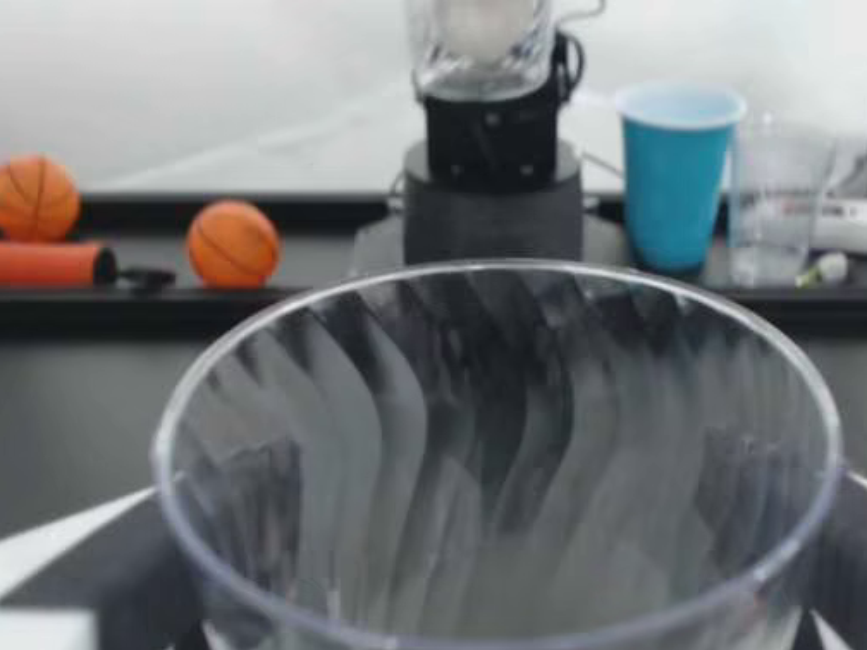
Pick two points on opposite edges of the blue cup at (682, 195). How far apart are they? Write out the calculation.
Physical size ~ 13.7 cm
Opposite edges: (682, 85), (682, 269)
Size in pixels = 269 - 85 = 184 px
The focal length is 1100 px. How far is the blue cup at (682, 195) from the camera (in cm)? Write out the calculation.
Distance from the camera = focal length * physical size / size in pixels = 1100 * 13.7 / 184 = 81.9 cm
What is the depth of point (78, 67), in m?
0.894
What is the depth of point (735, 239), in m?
0.826
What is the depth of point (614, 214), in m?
0.879
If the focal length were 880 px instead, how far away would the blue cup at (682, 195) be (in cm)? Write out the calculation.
Distance from the camera = focal length * physical size / size in pixels = 880 * 13.7 / 184 = 65.5 cm
